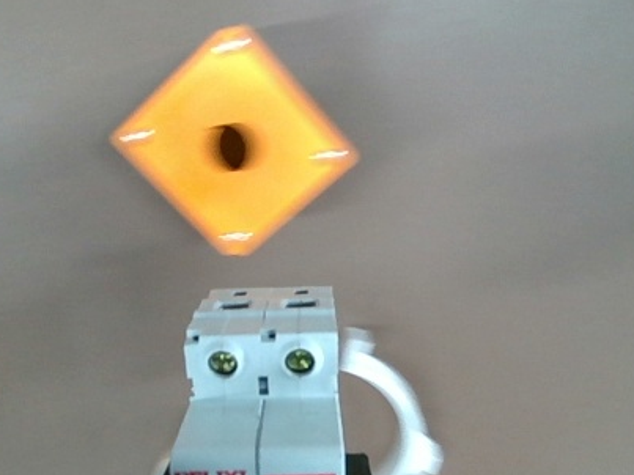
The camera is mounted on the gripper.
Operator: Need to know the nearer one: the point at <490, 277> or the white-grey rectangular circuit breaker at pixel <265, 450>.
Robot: The white-grey rectangular circuit breaker at pixel <265, 450>.
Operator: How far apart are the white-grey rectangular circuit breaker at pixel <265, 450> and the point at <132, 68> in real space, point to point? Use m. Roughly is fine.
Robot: 0.25 m.
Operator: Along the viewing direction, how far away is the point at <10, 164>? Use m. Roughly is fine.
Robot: 0.34 m.
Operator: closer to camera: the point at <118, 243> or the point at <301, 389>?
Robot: The point at <301, 389>.
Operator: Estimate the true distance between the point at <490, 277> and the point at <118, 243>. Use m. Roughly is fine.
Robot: 0.22 m.
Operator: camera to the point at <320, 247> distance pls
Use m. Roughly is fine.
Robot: 0.35 m.
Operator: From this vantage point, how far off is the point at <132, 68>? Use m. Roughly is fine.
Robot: 0.32 m.
